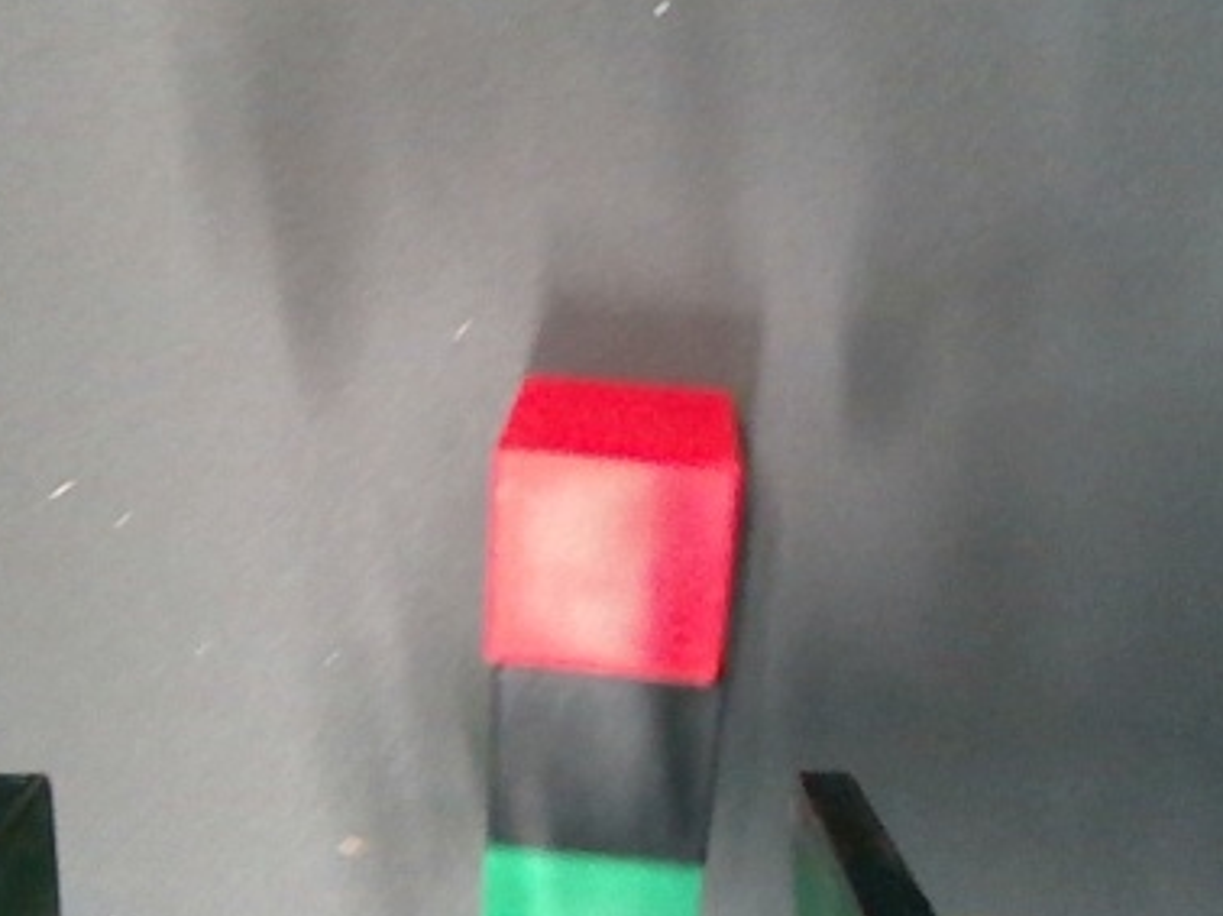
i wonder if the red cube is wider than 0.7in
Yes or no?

Yes

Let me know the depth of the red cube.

Around 7in

